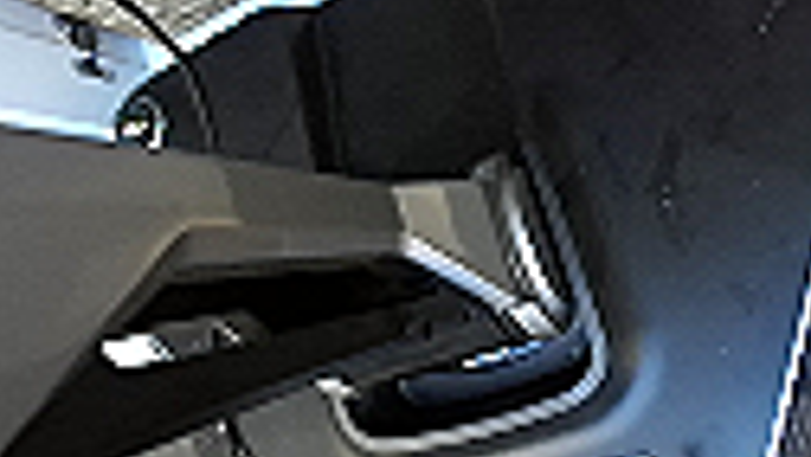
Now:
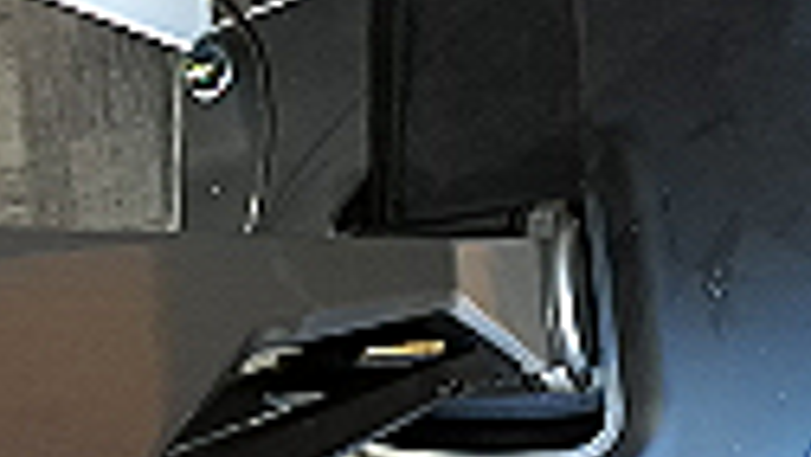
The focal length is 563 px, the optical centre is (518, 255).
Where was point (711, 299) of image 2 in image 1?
[666, 217]
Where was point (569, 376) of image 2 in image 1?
[544, 314]
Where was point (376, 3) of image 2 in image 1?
[292, 24]
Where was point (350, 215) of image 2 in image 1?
hidden
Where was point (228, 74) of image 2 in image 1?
[161, 124]
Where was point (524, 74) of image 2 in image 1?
[447, 57]
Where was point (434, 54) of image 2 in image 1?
[358, 61]
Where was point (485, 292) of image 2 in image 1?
[437, 233]
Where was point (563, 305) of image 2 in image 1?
[520, 243]
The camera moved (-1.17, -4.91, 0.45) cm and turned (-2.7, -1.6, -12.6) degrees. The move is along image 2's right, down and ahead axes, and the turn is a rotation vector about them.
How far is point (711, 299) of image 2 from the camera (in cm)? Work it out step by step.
Match in image 1: (666, 217)
Lens distortion: small
Without the rotation = (666, 217) rotated by (2.7, 1.6, 12.6) degrees = (691, 225)
Shift in y = 225 - 299 = -74 px
Pixels from centre = 225 - 255 = -30 px
Depth = (focal length × move down - pixels from centre × move ahead) / shift = (563 × (-4.91) - (-30) × 0.45) / (-74) = (-2764.33 - (-13.5)) / (-74) = -2750.83 / (-74) = 37.2 cm
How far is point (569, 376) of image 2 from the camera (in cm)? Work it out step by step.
Match in image 1: (544, 314)
Lens distortion: small
Without the rotation = (544, 314) rotated by (2.7, 1.6, 12.6) degrees = (549, 294)
Shift in y = 294 - 376 = -82 px
Pixels from centre = 294 - 255 = 39 px
Depth = (focal length × move down - pixels from centre × move ahead) / shift = (563 × (-4.91) - 39 × 0.45) / (-82) = (-2764.33 - 17.55) / (-82) = -2781.88 / (-82) = 33.9 cm
